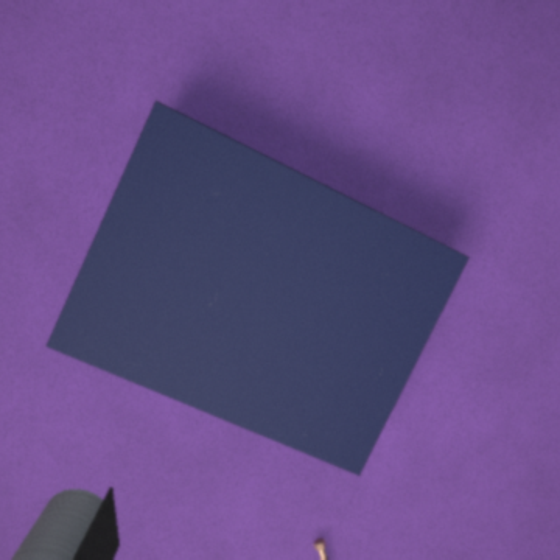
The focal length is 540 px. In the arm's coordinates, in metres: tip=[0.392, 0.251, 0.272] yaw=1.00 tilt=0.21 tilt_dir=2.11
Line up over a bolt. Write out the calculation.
Bolt: pixel (321, 548)
Spot straight below the gripper: (290, 317)
Error right in the picture: about 0.026 m
Error up in the picture: about -0.179 m
Picture right, in the arm's axes = (cos(yaw), sin(yaw)) = (cos(1.00), sin(1.00)) = (0.540, 0.841)
Picture up, in the arm's axes = (-sin(yaw), cos(yaw)) = (-0.841, 0.540)
Move = error right * picture right + error up * picture up = 0.026 * (0.540, 0.841) + (-0.179) * (-0.841, 0.540) = (0.165, -0.075) m
New position = tip + move = (0.392, 0.251) + (0.165, -0.075) = (0.557, 0.176) m
Length of the move = sqrt(0.165^2 + (-0.075)^2) = 0.181 m
Lined up before moving (within 0.02 m)? 0.181 >= 0.02, so no
